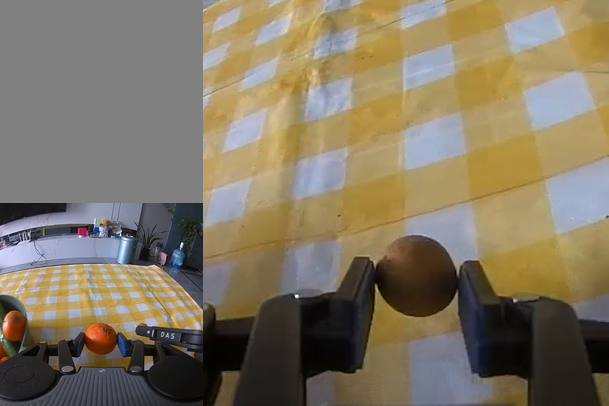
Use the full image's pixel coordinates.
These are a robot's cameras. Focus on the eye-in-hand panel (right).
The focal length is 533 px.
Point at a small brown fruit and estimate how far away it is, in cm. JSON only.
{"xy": [416, 274], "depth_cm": 13.0}
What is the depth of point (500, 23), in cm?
29.3
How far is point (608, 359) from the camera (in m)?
0.09
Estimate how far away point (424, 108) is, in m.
0.27
